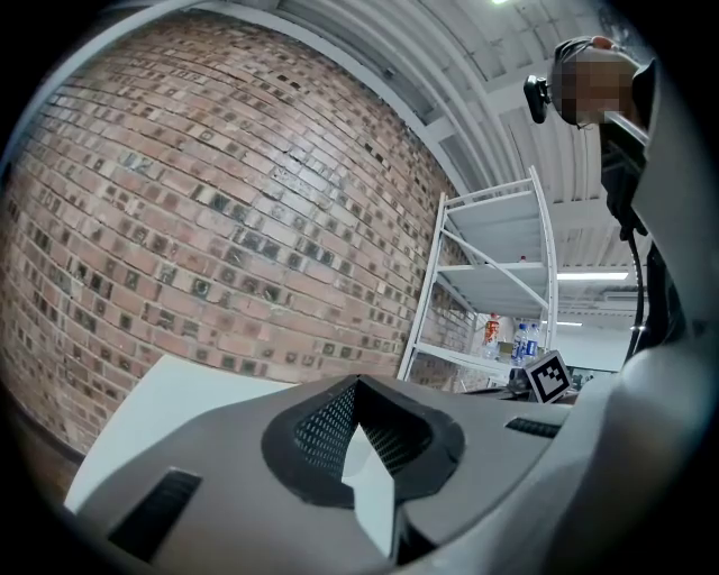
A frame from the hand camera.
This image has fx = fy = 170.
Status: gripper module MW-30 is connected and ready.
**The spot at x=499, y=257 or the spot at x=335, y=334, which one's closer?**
the spot at x=335, y=334

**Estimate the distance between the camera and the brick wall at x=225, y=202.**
39.5 cm

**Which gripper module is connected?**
The connected gripper module is MW-30.

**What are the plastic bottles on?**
The plastic bottles are on a white metal shelving rack.

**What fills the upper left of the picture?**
It is a brick wall.

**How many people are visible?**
One person is visible.

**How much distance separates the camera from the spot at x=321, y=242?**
58.4 cm

